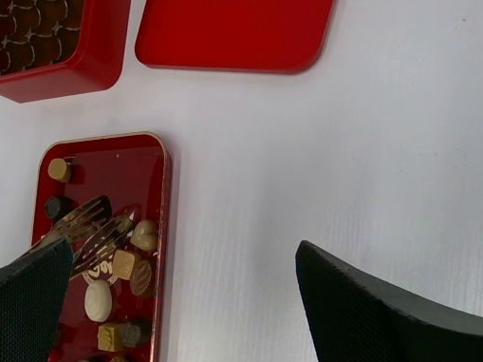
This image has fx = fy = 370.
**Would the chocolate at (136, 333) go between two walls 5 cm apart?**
Yep.

